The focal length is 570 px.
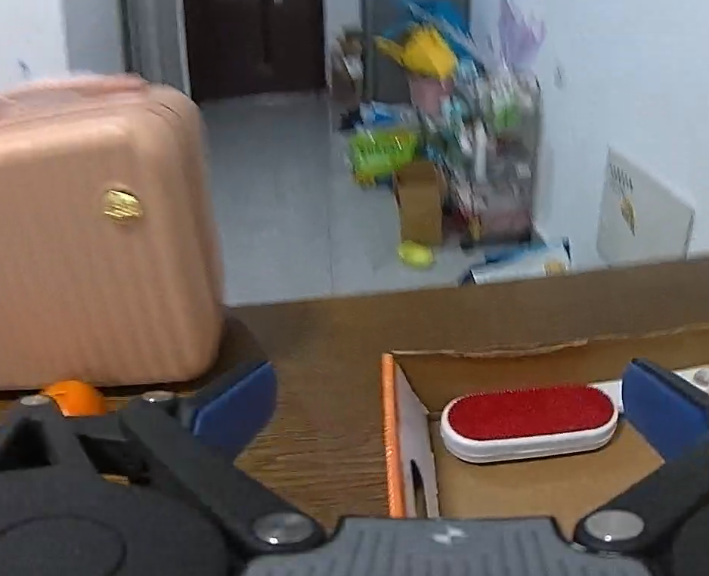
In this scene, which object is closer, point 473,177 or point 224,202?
point 473,177

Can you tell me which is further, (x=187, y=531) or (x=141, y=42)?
(x=141, y=42)

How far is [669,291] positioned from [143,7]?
12.284 ft

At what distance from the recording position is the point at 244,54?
4.23 meters

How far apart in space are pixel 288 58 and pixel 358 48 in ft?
3.06

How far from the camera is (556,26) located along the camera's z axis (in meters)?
1.63

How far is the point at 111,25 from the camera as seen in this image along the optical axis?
2695 millimetres

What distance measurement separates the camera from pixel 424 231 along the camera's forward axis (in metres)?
2.13

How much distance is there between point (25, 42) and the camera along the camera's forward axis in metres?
2.07

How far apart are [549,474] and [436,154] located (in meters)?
2.20

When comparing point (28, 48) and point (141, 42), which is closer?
point (28, 48)

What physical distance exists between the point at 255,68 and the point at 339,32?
2.413 ft

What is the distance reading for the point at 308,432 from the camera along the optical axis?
1.392 feet

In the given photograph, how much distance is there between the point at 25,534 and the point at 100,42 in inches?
122.22

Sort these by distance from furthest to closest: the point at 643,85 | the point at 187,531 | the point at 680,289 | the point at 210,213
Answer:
the point at 643,85
the point at 680,289
the point at 210,213
the point at 187,531

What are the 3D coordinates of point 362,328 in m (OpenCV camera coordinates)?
(0.007, 0.038, 0.533)

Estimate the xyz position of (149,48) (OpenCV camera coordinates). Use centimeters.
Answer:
(-145.3, -155.5, 341.6)

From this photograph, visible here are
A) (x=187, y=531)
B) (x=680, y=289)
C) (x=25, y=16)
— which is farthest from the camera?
(x=25, y=16)

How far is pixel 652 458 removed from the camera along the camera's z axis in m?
0.36

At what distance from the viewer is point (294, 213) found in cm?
255.4

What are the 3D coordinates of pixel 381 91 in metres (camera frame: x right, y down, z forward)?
(0.126, -1.042, 2.887)

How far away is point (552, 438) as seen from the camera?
1.194 feet

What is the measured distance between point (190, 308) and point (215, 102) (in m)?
4.40
